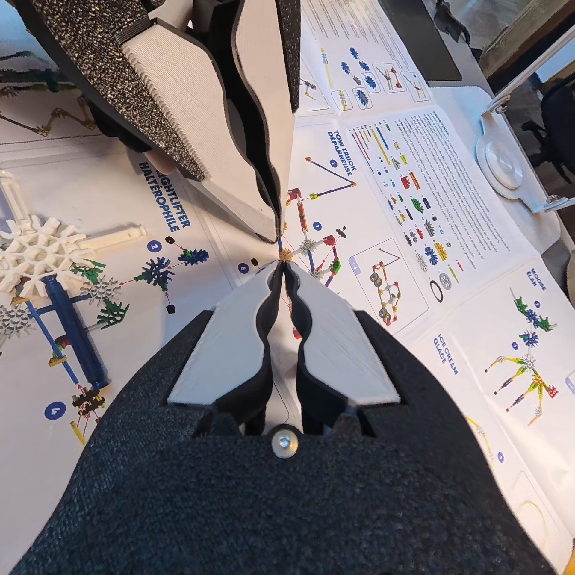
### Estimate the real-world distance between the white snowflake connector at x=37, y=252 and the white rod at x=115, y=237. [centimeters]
around 3.1 cm

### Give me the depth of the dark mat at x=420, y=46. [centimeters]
around 29.2 cm

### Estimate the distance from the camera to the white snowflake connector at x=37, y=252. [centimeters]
around 11.0 cm

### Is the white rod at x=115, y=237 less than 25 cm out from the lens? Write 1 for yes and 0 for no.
1

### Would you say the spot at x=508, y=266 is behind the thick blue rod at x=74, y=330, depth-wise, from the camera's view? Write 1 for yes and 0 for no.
1

